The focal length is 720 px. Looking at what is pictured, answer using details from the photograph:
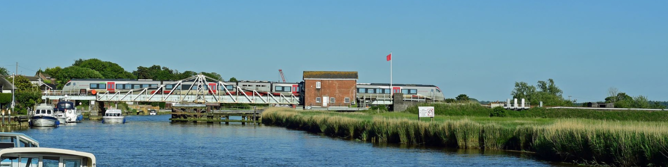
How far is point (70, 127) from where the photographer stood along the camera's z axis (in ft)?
221

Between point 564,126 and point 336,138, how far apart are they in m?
23.1

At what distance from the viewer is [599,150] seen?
100 ft

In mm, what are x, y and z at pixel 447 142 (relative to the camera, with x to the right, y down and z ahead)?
(6592, 3439, 42259)

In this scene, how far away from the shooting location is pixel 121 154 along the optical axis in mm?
37298

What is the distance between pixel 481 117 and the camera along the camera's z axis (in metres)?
61.7

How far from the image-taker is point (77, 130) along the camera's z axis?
206 feet

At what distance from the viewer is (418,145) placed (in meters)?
44.1

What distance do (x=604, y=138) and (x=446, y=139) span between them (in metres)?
12.7

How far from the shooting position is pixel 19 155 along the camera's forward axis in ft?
49.4

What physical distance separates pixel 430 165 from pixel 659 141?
9.13 meters

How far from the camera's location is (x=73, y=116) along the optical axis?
257 feet

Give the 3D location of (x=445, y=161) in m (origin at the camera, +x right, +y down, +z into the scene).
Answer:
(5.07, 3.57, 33.17)

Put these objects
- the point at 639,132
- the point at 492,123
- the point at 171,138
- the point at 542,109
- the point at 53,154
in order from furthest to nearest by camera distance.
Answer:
the point at 542,109, the point at 171,138, the point at 492,123, the point at 639,132, the point at 53,154

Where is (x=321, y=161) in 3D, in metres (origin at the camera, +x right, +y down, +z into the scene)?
(-0.59, 3.71, 34.59)

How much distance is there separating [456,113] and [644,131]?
139ft

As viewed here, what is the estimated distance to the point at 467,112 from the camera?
69908 mm

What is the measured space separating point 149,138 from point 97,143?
6.83m

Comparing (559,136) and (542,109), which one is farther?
(542,109)

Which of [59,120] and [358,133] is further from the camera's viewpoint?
[59,120]

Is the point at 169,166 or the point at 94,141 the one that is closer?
the point at 169,166

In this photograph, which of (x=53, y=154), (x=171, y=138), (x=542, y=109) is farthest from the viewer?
(x=542, y=109)

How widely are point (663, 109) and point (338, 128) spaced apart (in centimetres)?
2951
